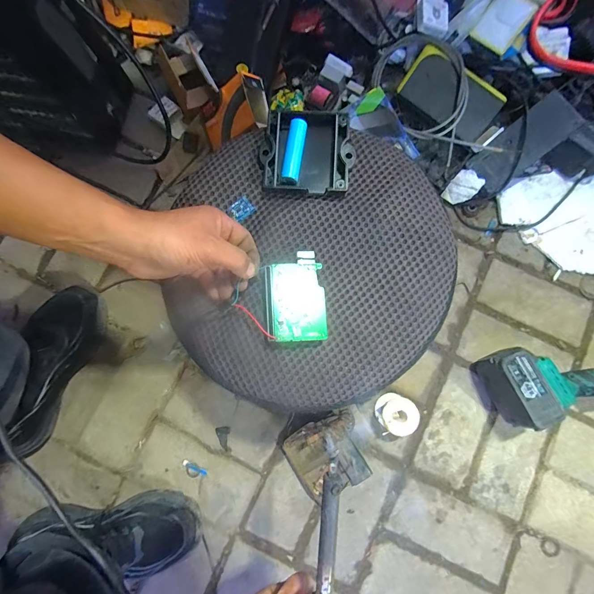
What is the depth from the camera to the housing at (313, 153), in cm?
34.3
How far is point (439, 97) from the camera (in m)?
0.517
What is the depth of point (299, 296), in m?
0.315
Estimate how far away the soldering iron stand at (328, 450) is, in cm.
49.8
